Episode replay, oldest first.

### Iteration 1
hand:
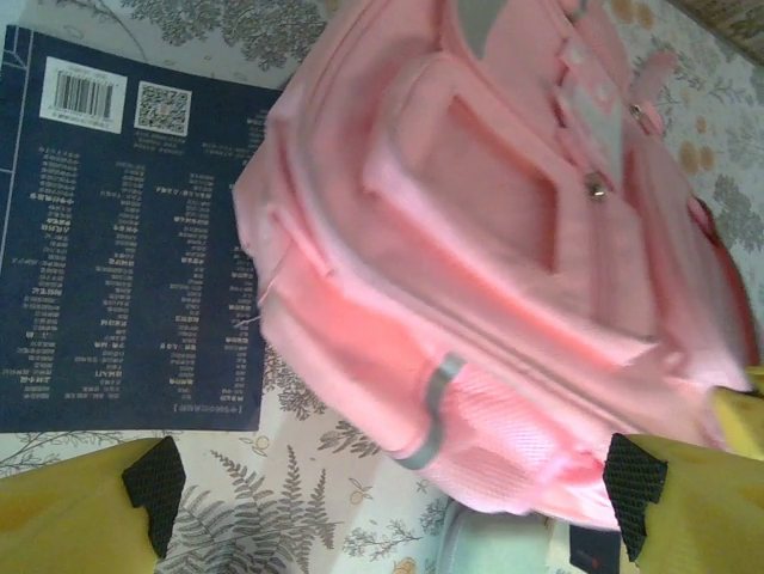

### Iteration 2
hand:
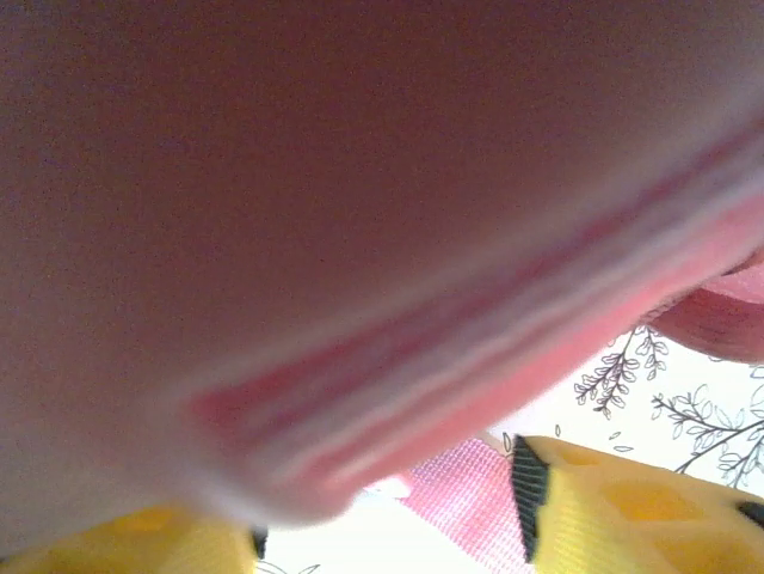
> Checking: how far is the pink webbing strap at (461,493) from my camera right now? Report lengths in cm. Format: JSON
{"value_cm": 11.6}
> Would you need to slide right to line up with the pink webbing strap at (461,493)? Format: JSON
{"value": true}
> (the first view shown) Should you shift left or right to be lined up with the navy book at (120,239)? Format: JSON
{"value": "left"}
